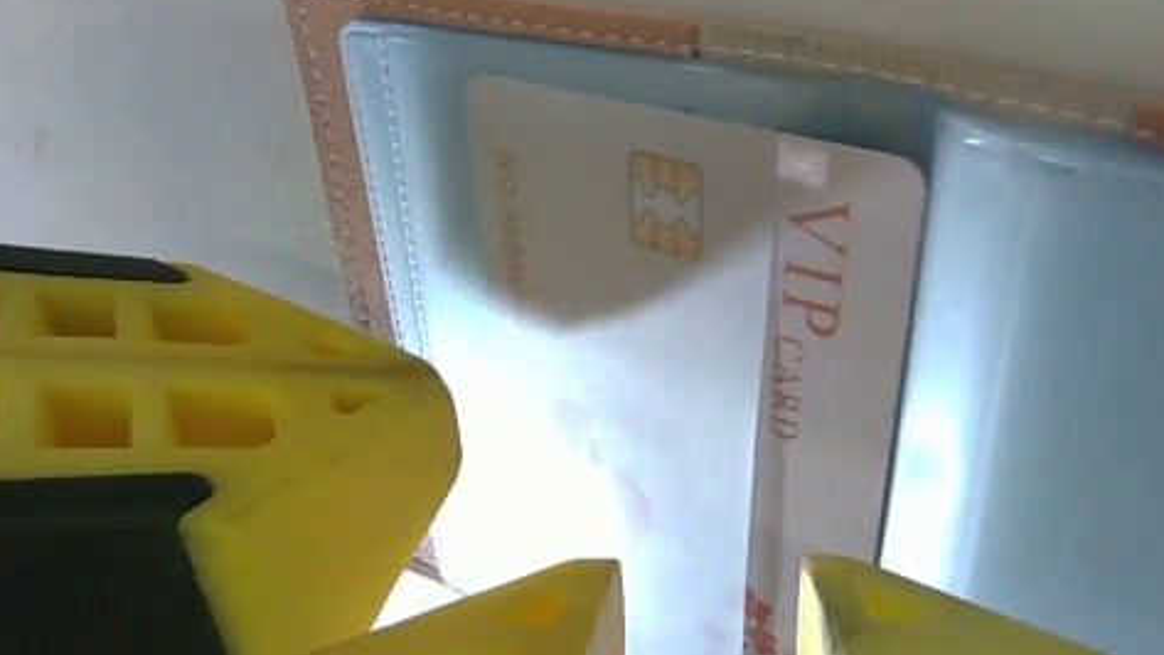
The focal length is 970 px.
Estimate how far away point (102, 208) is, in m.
0.18
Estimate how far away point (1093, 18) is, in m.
0.08
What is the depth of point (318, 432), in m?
0.10
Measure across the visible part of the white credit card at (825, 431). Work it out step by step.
Real size ≈ 1.5 cm
Endpoints: (762, 425), (891, 439)
Apparent size = √((891 - 762)² + (439 - 425)²) = 130 px
